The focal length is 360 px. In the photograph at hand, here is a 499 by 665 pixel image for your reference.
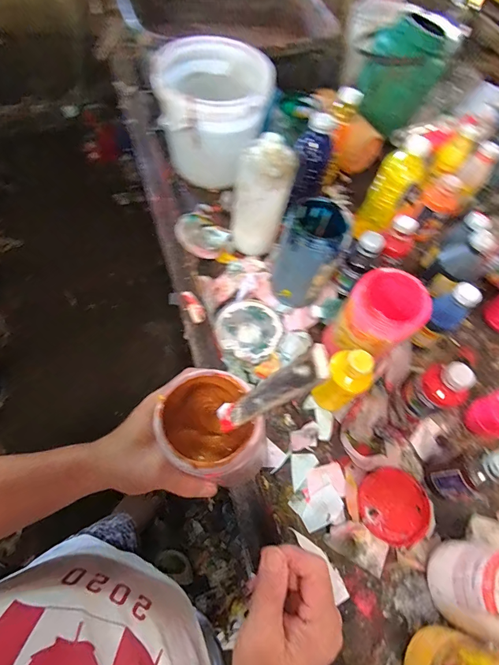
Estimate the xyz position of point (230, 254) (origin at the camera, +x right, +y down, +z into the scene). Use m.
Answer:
(-0.036, -0.144, 0.665)

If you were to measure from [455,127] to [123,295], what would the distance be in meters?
1.506

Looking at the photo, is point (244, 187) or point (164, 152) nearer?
point (244, 187)

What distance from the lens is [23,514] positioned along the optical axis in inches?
13.84

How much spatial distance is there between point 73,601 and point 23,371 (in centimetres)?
160.7

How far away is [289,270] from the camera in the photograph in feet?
1.808

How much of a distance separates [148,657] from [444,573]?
366 mm

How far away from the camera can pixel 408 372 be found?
22.12 inches

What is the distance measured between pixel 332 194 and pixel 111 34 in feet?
4.366

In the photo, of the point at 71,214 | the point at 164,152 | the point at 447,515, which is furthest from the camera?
the point at 71,214

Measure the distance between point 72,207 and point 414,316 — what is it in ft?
6.859

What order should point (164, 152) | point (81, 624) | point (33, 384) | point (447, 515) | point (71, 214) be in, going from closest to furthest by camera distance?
point (81, 624) < point (447, 515) < point (164, 152) < point (33, 384) < point (71, 214)

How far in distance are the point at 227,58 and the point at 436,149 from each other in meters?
0.449

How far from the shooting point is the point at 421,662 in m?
0.403

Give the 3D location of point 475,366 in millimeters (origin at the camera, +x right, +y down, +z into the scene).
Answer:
(390, 59, 621)

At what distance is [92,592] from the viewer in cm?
33.5

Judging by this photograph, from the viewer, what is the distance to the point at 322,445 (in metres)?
0.530

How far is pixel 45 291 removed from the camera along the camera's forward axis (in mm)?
1642

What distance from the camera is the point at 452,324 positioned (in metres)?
0.537

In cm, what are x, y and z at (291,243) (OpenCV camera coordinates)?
(6.0, -12.7, 51.4)

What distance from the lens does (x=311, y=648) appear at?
27.2 centimetres

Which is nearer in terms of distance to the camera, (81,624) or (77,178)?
(81,624)

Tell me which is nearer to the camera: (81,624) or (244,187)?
(81,624)
